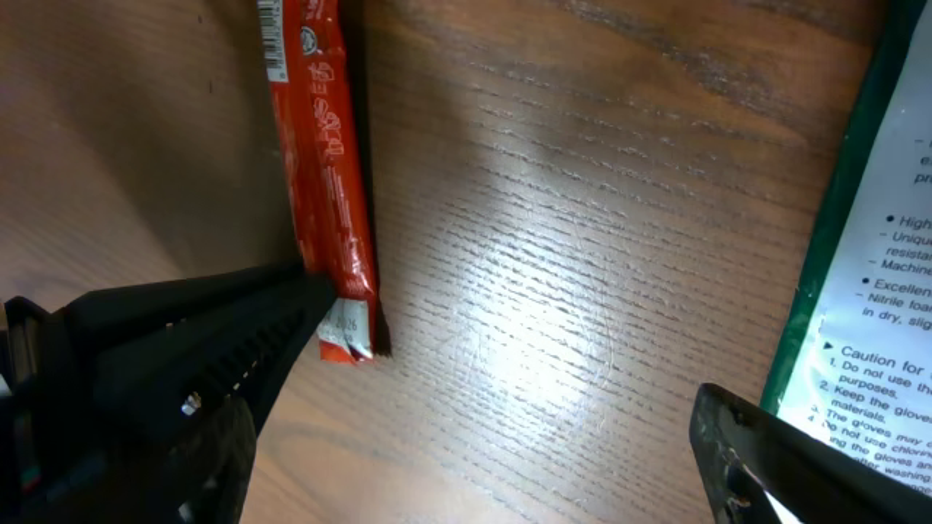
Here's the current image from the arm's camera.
The red packet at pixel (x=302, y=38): still ahead of the fingertips after they advance 2 inches in the direction they face? Format: JSON
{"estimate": true}
how much to nudge the hand left or right for the red packet
Report lengths in inches. Format: JSON Count right as positive.
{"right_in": -2.0}
For the red packet, give the up-or-down offset from the gripper's boresight in the wrist image. Report lengths in inches. Format: JSON Count down as positive.
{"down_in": -2.9}
